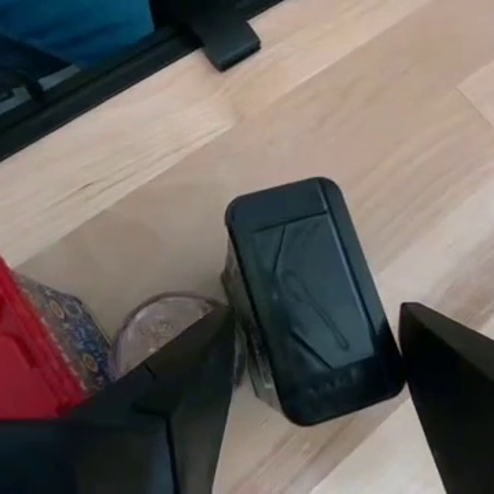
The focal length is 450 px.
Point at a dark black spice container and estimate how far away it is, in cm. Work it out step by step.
Location: (325, 362)
Edge pixels: (266, 189), (341, 414)
Apparent size = √((341 − 266)² + (414 − 189)²) = 237 px
Physical size ≈ 5.7 cm
Distance = focal length × physical size ÷ apparent size = 450 × 5.7 ÷ 237 = 10.8 cm
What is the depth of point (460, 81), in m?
0.230
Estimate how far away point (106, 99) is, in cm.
20.3
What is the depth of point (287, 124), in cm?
21.0
